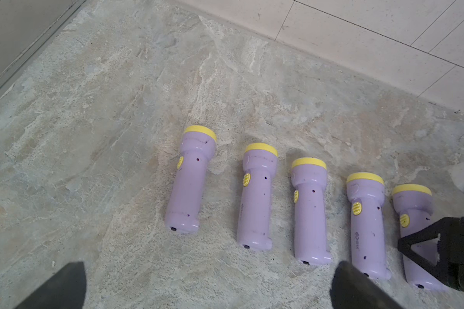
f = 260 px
> Depth reading at the purple flashlight @ (199, 137)?
1: 69 mm
2: 193 mm
3: 116 mm
4: 322 mm
4
> To get my fingers lined up with the purple flashlight @ (199, 137), which way and how far do I move sideways? Measure in millimetres.
left by 11 mm
